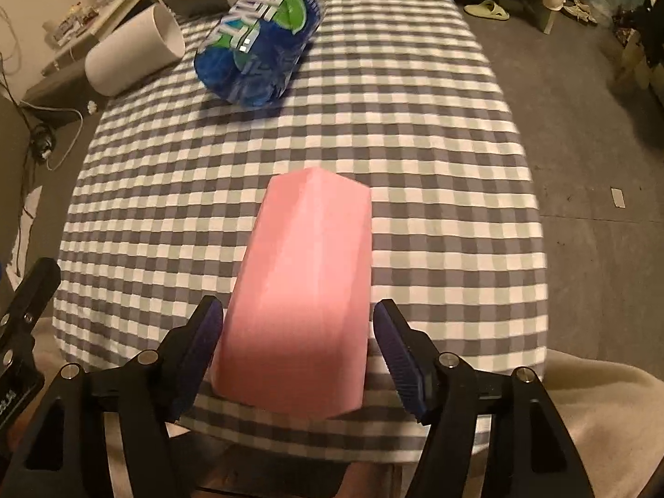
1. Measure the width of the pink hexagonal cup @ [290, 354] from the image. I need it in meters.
The width across the pink hexagonal cup @ [290, 354] works out to 0.055 m.
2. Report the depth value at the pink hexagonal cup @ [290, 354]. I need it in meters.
Looking through the camera, the pink hexagonal cup @ [290, 354] is about 0.092 m away.
